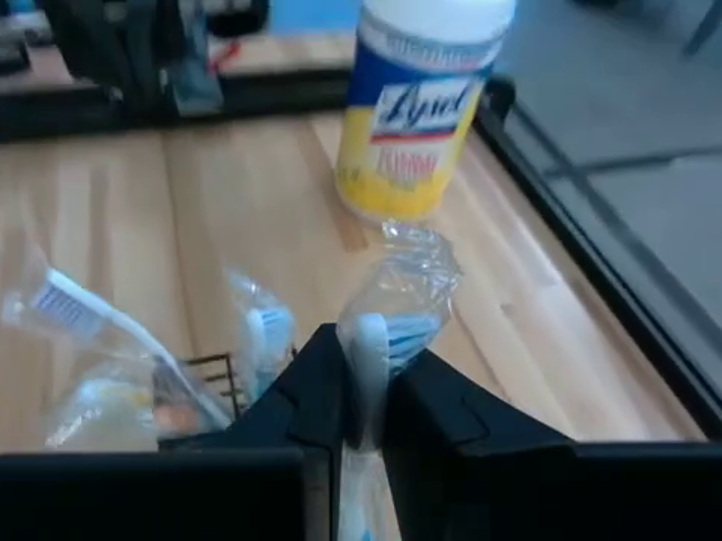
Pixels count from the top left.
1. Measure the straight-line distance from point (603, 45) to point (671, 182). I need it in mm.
987
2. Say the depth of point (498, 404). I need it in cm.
7.1
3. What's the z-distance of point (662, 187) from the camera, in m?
1.976
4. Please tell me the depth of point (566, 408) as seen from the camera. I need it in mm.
380
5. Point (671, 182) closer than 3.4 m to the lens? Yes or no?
Yes
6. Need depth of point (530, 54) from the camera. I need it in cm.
241.2
